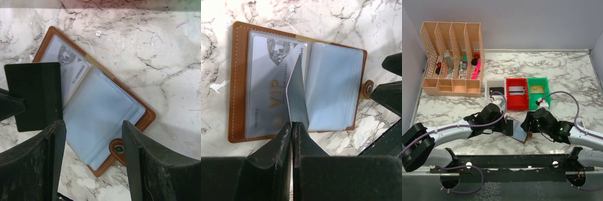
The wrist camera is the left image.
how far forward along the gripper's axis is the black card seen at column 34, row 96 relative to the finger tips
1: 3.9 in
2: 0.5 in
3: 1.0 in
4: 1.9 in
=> 4
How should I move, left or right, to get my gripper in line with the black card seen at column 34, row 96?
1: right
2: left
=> 2
